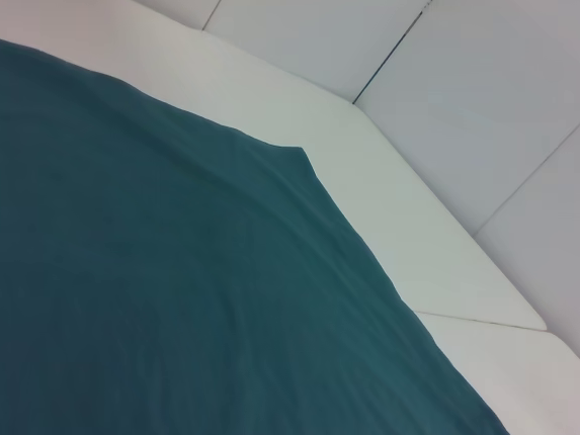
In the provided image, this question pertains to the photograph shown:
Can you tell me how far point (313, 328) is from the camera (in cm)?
49.9

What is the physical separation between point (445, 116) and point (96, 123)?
70.7cm

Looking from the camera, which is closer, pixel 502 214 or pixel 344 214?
pixel 344 214

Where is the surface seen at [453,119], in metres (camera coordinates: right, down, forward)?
(0.284, -0.170, 1.073)

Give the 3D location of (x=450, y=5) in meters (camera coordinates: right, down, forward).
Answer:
(0.285, -0.376, 1.103)

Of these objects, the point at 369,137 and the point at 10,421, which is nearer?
the point at 10,421

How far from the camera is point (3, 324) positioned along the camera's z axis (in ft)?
1.067

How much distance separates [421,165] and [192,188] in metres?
0.642

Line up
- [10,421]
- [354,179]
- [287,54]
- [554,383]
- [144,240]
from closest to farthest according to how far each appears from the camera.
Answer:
[10,421]
[144,240]
[554,383]
[354,179]
[287,54]

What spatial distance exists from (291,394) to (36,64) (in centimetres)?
36.4

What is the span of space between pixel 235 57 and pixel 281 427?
0.693 metres

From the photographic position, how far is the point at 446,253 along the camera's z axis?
85.9 centimetres

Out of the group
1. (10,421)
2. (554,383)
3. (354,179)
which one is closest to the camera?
(10,421)

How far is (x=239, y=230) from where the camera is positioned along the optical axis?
0.550 metres

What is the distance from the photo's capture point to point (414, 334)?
0.593m

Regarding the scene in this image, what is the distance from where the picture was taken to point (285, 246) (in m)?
0.580

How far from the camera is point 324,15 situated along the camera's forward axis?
104.7cm

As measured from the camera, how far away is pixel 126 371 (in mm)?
349

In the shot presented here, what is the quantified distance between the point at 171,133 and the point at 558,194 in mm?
613

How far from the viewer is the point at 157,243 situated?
462 mm

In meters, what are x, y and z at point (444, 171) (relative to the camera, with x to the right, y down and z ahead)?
(0.269, -0.080, 1.075)

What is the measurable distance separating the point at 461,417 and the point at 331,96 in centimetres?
74.3
